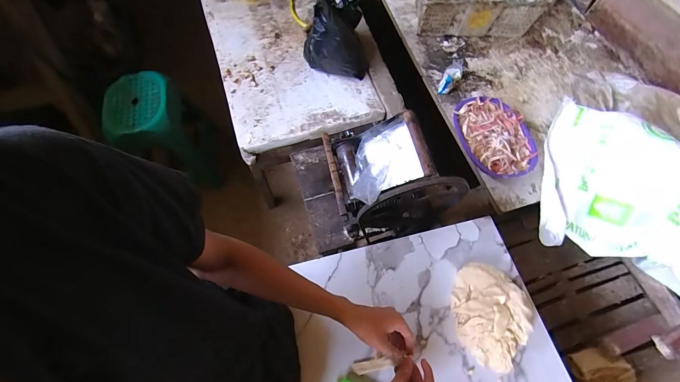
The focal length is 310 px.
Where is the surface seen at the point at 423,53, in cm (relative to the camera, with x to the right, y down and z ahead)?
(31.6, -52.3, 116.8)

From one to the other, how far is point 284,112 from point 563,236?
36.89 inches

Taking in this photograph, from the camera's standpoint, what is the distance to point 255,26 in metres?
1.22

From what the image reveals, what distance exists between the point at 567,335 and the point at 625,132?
64.0 centimetres

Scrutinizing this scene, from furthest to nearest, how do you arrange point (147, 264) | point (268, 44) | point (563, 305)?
point (268, 44) → point (563, 305) → point (147, 264)

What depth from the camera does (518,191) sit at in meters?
0.96

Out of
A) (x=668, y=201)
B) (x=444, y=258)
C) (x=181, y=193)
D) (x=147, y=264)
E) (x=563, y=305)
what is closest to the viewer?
(x=147, y=264)

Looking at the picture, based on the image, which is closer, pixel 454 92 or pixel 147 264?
pixel 147 264

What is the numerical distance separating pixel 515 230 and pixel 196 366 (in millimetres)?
1079

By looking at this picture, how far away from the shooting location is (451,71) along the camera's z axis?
1082 millimetres

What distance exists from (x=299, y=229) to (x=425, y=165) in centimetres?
96.8

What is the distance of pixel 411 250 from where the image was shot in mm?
670

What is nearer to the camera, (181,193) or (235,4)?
(181,193)

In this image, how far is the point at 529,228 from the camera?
105.2 cm

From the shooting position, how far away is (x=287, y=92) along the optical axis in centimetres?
112.3

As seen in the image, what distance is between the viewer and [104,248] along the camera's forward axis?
0.22m

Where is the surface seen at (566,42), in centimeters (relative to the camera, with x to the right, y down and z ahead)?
(89.7, -59.0, 122.0)

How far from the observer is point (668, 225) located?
30.05 inches

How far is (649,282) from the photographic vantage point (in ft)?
2.96

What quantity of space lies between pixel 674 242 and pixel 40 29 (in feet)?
6.86

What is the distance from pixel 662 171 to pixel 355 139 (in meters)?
0.80

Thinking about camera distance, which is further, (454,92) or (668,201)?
(454,92)

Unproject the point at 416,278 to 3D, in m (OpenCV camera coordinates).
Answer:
(0.160, 0.183, 0.646)
